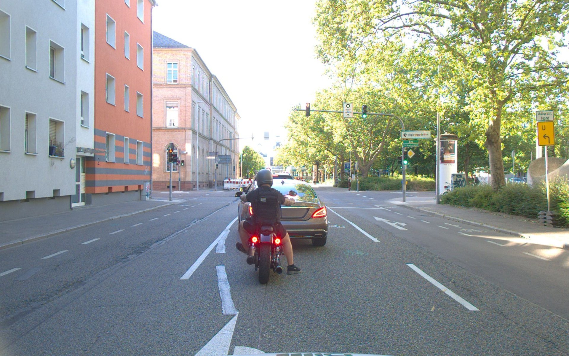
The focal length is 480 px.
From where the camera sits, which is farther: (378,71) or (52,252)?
(378,71)

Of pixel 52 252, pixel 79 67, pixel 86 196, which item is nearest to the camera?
pixel 52 252

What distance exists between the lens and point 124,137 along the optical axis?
2582 centimetres

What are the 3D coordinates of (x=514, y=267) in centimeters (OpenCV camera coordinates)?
(402, 156, 851)

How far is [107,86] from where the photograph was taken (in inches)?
958

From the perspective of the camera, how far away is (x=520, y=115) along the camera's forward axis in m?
22.1

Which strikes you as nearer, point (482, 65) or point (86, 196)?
point (482, 65)

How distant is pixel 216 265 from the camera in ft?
27.5

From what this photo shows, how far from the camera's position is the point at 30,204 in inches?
645

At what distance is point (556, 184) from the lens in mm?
15581

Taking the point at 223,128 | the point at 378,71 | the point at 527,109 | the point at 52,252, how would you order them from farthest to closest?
the point at 223,128
the point at 378,71
the point at 527,109
the point at 52,252

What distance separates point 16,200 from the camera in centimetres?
1523

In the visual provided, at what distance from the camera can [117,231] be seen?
1371 cm

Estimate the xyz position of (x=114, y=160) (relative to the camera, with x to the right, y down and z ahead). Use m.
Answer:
(-8.94, -0.69, 24.49)

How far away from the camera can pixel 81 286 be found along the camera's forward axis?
7030 mm

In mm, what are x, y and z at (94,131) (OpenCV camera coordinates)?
(-8885, -1912, 21853)

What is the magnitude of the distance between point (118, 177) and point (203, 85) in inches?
1312

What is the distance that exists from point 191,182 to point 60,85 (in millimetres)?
30012

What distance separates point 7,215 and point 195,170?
35803 millimetres

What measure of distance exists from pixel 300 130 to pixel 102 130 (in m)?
55.1

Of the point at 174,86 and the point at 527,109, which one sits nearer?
the point at 527,109

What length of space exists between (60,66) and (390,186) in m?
40.0

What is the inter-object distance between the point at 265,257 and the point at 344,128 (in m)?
49.4
